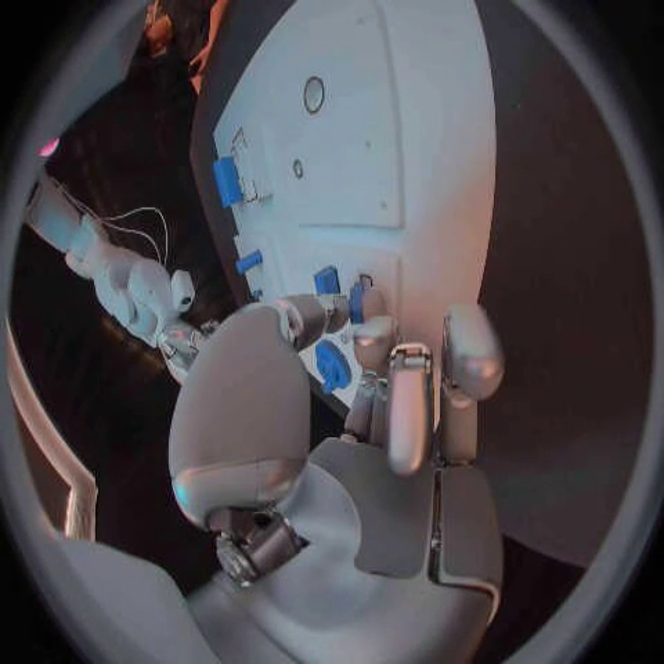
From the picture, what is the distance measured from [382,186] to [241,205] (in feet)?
0.874

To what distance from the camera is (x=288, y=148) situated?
139mm

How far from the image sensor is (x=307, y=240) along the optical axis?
0.182 metres

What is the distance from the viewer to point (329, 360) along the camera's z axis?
250mm

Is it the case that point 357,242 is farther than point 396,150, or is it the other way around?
point 357,242

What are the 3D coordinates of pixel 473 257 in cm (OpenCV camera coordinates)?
(7.9, -3.3, 8.8)

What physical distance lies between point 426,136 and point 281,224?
0.172 m

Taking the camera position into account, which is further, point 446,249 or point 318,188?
point 318,188

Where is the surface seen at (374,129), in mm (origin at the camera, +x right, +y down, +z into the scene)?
(23, -96, 87)

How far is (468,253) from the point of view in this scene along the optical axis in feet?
0.293

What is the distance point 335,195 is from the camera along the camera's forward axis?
0.129m

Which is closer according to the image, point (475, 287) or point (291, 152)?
point (475, 287)

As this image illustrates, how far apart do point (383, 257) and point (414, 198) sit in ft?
0.134

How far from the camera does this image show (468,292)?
0.324ft

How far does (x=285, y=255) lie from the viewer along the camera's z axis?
0.227 meters

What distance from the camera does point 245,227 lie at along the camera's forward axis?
0.288 meters

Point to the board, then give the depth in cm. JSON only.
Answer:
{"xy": [415, 151], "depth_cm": 8.2}

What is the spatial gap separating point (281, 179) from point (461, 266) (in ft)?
0.576
